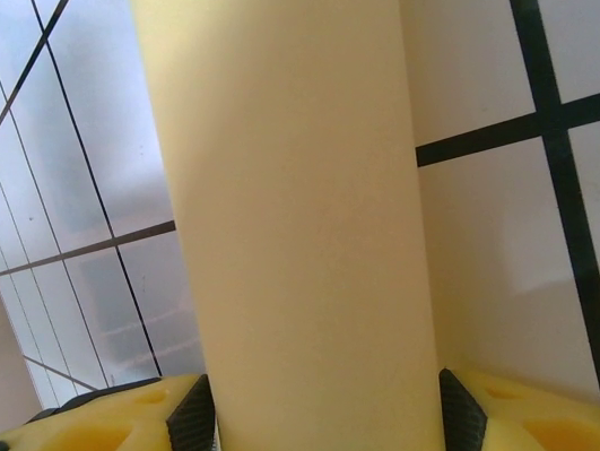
Guess how far the spot at pixel <285, 64> is from the lens. In millimetres, please. Return JSON.
Answer:
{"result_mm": 68}
Please give distance of the spot at pixel <285, 64> from the spot at pixel <22, 35>. In millimetres, please. Return JSON.
Answer:
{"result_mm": 226}
Find the distance between the spot at pixel <22, 35> and the camera. In millimetres, please. Return JSON.
Answer:
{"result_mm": 231}
